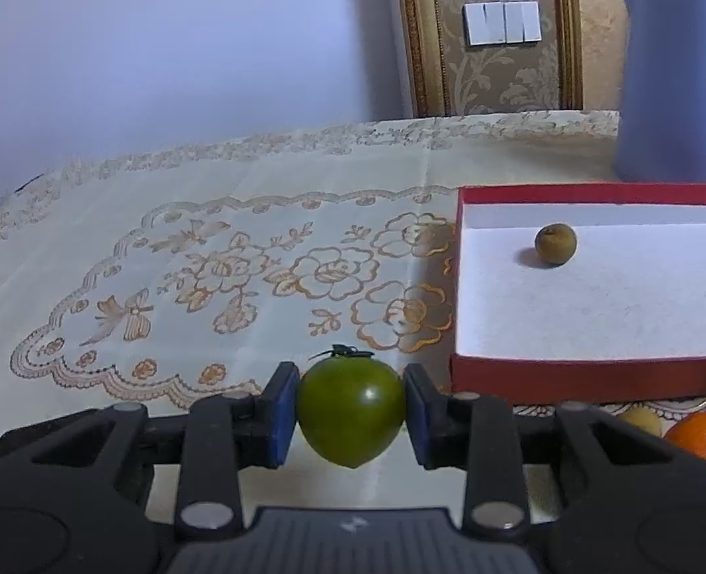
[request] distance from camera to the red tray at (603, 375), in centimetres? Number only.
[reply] 20.9
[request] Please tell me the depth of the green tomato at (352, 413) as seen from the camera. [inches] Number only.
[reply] 5.2
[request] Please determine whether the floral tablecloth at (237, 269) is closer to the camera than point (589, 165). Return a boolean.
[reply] true
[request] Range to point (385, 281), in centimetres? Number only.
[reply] 34.3
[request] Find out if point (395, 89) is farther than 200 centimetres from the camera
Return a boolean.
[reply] false
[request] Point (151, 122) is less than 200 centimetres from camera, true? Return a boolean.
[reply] true
